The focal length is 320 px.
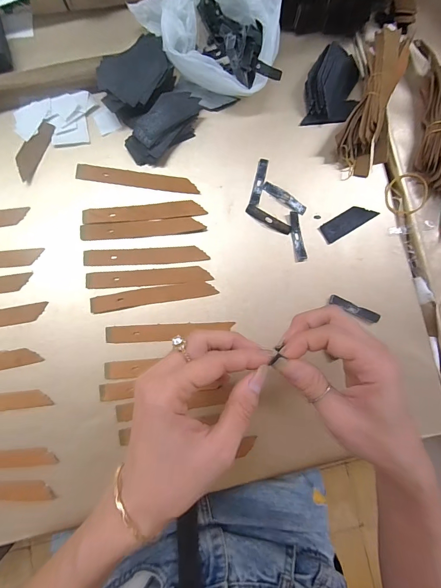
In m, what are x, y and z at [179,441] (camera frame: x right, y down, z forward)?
(-0.024, 0.086, 0.185)

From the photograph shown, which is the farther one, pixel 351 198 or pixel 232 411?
pixel 351 198

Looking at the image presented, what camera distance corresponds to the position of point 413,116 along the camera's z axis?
36.0 centimetres

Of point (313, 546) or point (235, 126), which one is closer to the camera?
point (235, 126)

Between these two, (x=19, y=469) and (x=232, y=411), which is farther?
(x=19, y=469)

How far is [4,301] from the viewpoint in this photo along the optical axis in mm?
313

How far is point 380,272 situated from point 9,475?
16.59 inches

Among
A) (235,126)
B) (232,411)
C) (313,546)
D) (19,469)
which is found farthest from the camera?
(313,546)

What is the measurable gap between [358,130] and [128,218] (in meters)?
0.258

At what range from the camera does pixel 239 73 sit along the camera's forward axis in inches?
12.95

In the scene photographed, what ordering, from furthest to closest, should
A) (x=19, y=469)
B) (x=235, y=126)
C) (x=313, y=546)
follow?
(x=313, y=546) → (x=235, y=126) → (x=19, y=469)

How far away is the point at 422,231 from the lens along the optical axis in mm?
351

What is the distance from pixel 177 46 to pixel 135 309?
0.874ft

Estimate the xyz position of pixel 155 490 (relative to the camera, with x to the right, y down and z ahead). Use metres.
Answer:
(-0.038, 0.115, 0.187)

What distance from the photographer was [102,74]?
1.025 ft

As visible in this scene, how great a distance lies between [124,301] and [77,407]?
112 millimetres

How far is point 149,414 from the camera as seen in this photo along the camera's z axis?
0.183m

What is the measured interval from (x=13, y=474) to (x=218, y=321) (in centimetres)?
24.1

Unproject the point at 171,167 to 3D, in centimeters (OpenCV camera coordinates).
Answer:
(-5.2, -13.5, 33.9)

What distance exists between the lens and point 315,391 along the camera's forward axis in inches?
8.57

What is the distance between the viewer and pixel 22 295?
31.5 cm

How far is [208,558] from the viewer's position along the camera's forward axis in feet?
1.188

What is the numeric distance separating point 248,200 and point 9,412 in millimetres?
320
